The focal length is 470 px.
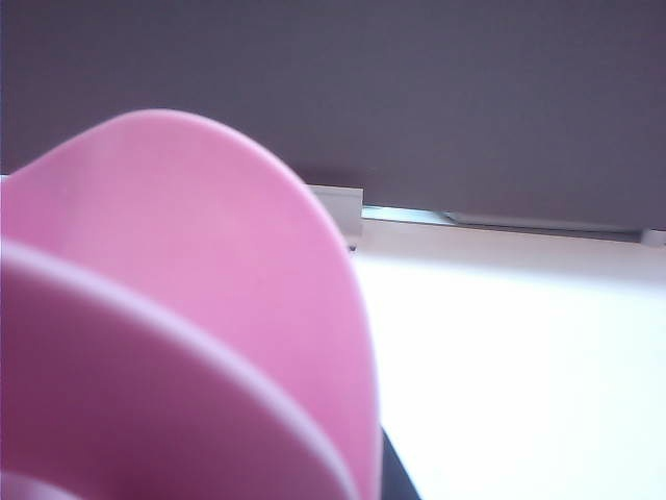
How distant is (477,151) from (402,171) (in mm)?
86

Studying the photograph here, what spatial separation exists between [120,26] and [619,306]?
59.8cm

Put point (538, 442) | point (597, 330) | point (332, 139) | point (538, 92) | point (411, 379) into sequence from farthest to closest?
point (332, 139) > point (538, 92) > point (597, 330) > point (411, 379) > point (538, 442)

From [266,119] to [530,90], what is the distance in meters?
0.290

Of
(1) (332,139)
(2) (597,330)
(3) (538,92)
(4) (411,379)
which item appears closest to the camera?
(4) (411,379)

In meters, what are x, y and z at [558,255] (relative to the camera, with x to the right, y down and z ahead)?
(0.238, 0.008, 0.515)

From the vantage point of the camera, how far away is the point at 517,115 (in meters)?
0.500

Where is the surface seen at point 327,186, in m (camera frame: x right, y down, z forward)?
(-0.014, -0.072, 0.553)

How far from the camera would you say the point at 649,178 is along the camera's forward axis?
503 mm

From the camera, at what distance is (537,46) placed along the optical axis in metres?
0.466

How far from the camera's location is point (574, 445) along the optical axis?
0.937 ft

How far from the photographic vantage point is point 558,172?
1.704 feet

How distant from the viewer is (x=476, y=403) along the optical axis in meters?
0.316

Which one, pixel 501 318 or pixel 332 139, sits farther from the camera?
pixel 332 139

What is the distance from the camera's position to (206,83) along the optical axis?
21.84 inches

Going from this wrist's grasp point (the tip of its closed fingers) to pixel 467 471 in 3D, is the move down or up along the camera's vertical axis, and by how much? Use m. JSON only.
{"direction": "down", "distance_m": 0.089}

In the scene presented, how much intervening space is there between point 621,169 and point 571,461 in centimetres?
35.1

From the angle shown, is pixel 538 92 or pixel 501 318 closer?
pixel 501 318

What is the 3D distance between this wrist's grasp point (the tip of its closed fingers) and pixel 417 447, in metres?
0.212

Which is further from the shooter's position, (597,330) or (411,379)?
(597,330)

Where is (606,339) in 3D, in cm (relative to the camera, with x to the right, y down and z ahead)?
(21.4, 7.2, 38.1)

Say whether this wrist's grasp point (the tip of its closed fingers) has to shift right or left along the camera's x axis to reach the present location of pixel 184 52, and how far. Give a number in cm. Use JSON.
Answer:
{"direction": "left", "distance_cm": 16.7}

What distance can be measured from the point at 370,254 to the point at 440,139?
15.1cm

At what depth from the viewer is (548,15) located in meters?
0.451

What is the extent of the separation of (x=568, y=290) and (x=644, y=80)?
0.218 meters

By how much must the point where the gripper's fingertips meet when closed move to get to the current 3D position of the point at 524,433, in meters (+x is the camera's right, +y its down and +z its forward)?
(0.124, 0.077, 0.198)

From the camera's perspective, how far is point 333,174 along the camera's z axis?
1.877 ft
